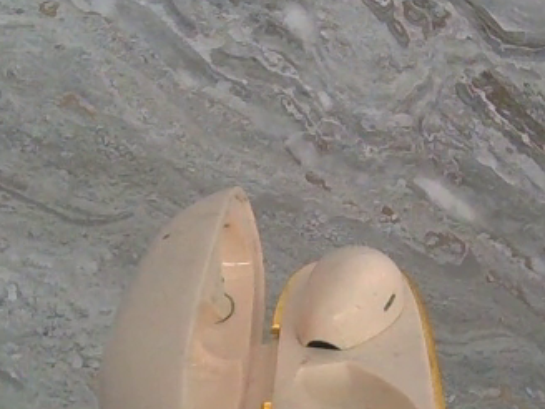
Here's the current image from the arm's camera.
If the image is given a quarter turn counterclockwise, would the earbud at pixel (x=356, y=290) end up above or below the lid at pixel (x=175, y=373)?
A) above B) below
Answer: A
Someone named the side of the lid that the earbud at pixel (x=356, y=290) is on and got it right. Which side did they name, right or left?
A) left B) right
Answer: B
